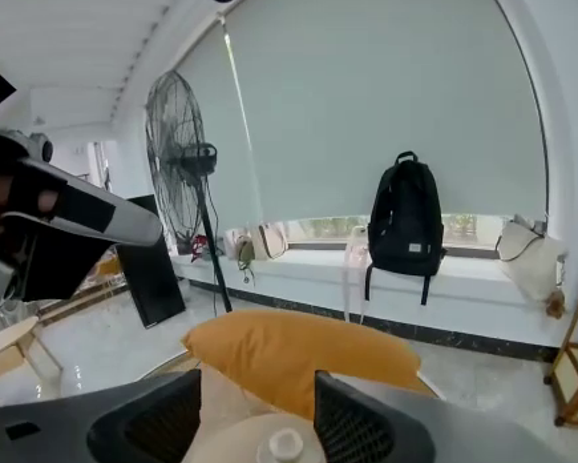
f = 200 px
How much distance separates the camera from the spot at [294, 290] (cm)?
120.8 centimeters
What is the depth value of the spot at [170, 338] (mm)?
1063 millimeters
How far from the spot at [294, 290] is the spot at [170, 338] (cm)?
89.7 centimeters
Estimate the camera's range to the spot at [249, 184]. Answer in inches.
57.8 inches
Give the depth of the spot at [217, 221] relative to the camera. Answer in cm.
177.3 centimeters
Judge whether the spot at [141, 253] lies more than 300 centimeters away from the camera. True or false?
False
